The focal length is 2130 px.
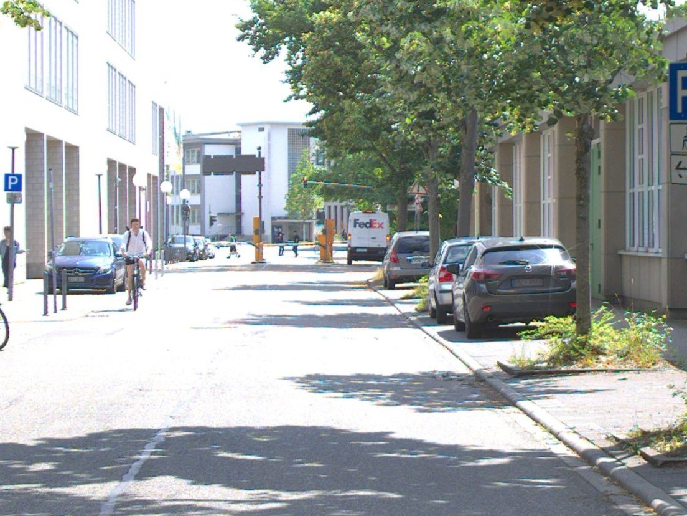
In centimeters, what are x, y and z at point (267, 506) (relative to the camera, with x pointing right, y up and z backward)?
(-43, -139, -1207)

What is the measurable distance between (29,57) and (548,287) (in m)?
33.9

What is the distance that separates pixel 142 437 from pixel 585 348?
8697 mm

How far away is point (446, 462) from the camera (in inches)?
574

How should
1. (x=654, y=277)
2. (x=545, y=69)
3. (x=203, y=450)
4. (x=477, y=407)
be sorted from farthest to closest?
(x=654, y=277), (x=545, y=69), (x=477, y=407), (x=203, y=450)

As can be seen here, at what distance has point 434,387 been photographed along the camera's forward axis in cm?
2176

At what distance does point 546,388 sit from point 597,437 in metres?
5.09

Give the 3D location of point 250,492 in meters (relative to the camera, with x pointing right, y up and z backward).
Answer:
(-0.56, -1.39, -12.77)

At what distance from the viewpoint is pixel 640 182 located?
42871 millimetres

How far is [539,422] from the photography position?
59.0 ft

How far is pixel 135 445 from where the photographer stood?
15.7m

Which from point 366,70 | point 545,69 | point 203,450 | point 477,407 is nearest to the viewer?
point 203,450

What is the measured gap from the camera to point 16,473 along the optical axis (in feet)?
45.3

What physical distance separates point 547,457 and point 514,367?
9.53 meters

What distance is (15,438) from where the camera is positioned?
16.3 meters

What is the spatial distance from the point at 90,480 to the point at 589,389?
857cm

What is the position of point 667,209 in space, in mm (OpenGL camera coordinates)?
(6141, 918, -40464)

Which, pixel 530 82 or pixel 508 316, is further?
pixel 508 316

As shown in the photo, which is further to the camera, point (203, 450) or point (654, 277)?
point (654, 277)

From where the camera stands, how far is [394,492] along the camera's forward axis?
1294cm

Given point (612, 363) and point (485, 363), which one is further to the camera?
point (485, 363)

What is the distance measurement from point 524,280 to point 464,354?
3.06 meters

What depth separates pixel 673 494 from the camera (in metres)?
12.4
